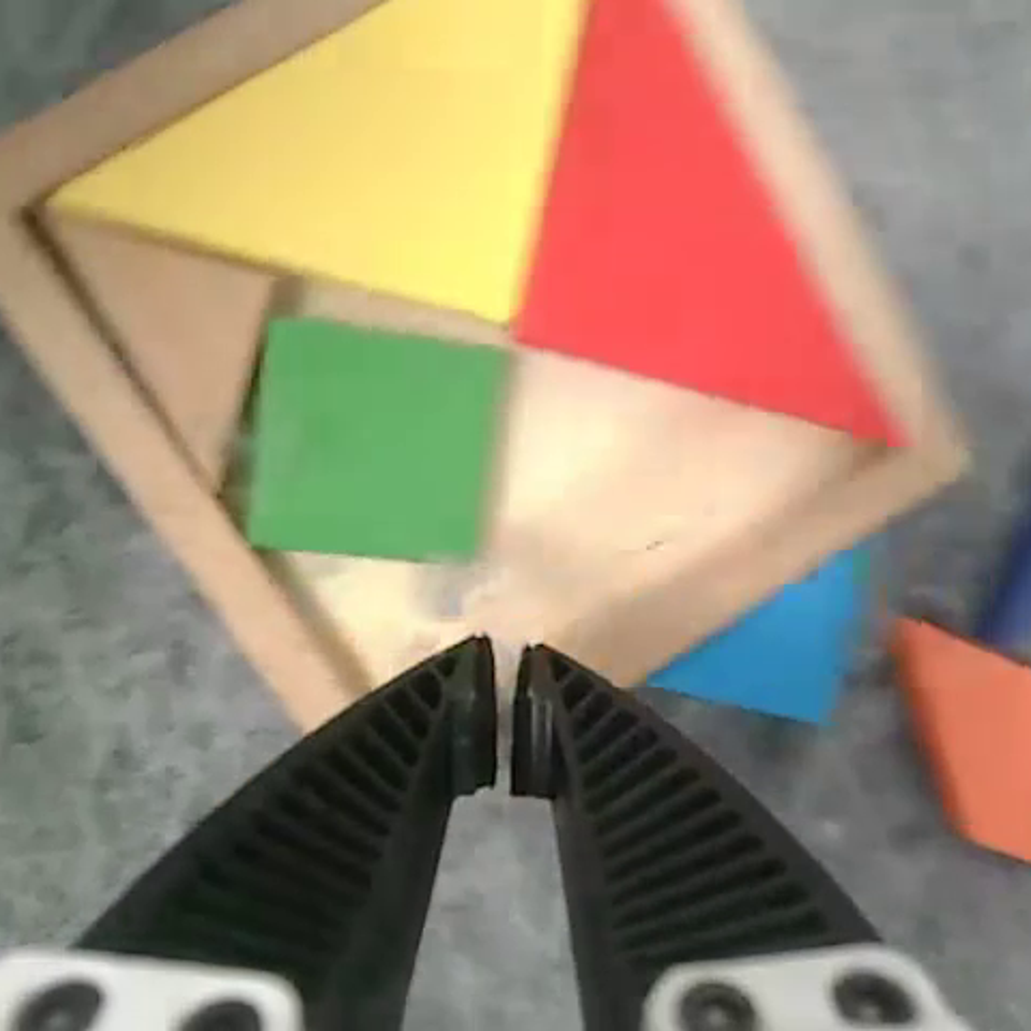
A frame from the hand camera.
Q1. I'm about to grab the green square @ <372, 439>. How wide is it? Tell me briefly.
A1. That'd be about 38 mm.

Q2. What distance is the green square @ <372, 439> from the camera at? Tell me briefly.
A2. Around 152 mm.

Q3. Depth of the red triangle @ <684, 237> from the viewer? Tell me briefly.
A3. The depth is 157 mm.

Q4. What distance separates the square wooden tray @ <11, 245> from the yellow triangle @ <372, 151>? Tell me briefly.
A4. My estimate is 53 mm.

